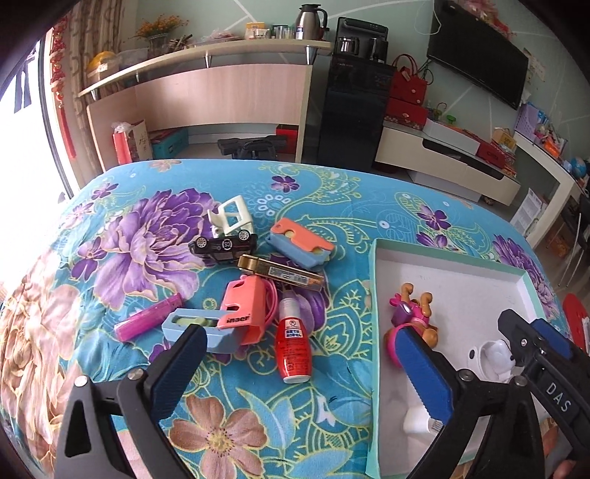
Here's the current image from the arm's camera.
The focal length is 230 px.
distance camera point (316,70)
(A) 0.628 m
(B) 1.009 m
(B)
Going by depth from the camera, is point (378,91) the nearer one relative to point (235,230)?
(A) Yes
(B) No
(B)
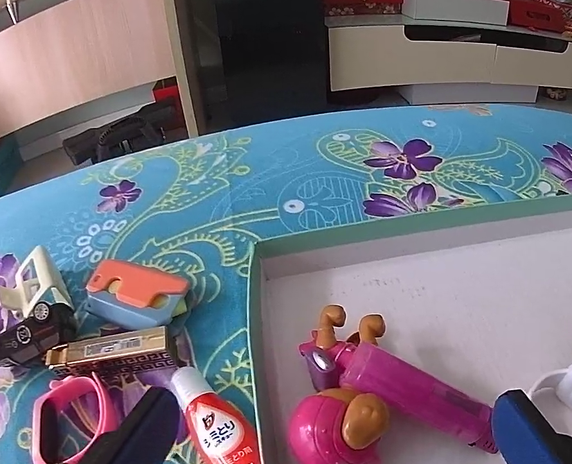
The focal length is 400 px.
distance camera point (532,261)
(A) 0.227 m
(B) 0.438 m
(A)
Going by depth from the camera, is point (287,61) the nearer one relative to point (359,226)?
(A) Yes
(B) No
(B)
